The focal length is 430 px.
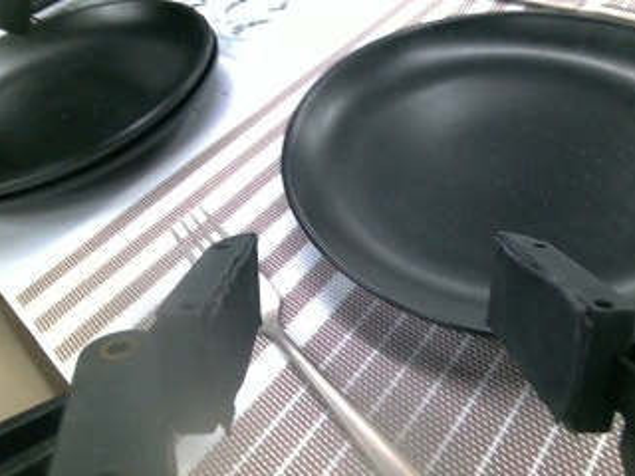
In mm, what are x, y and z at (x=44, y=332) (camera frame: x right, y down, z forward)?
(-125, 43, 203)

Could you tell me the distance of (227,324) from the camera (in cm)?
8.0

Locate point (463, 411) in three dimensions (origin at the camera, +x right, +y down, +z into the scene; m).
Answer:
(0.050, 0.060, 0.145)

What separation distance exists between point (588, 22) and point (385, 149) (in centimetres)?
13.5

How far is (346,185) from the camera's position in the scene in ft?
0.680

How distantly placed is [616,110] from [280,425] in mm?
215

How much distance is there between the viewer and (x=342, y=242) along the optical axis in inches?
6.85

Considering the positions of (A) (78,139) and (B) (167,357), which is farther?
(A) (78,139)

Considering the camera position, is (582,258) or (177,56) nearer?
(582,258)

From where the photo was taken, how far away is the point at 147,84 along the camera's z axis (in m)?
0.291

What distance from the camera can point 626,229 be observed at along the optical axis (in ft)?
0.541

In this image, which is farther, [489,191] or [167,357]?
[489,191]

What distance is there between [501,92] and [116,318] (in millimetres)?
228

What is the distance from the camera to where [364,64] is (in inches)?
9.78

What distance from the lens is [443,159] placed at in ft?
0.695

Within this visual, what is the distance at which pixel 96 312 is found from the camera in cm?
20.4

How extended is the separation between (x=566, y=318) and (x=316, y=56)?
0.913 feet
